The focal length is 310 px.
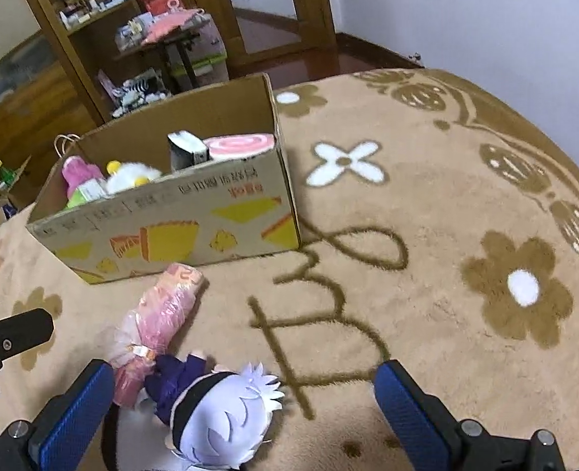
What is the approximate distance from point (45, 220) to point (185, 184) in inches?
5.35

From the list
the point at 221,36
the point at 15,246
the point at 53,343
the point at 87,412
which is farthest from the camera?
the point at 221,36

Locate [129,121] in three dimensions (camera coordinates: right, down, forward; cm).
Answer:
(-17.1, -13.3, 29.7)

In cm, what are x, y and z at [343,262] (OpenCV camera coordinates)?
(4.5, 2.2, 25.9)

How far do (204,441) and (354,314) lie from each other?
0.469 ft

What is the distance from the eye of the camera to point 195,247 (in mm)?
263

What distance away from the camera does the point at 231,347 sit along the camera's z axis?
0.230 metres

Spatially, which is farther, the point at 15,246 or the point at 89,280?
the point at 15,246

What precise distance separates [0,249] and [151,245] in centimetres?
40.5

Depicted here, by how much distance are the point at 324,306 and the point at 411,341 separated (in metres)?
0.075

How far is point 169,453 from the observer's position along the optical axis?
0.587 feet

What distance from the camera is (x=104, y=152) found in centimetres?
31.9

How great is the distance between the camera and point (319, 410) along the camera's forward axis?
19.1 centimetres

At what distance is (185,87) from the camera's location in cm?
138.1

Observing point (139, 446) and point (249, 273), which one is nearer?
point (139, 446)

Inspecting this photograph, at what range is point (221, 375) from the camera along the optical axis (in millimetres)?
185

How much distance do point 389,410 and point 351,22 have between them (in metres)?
2.247

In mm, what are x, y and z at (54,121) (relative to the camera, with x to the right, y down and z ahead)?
(-1073, -589, 1085)

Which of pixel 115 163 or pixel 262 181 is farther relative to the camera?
pixel 115 163

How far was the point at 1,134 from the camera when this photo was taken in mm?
962

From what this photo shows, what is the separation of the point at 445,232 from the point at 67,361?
392 millimetres

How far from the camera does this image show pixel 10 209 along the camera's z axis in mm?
779

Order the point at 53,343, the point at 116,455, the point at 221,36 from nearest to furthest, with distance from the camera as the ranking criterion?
the point at 116,455 → the point at 53,343 → the point at 221,36
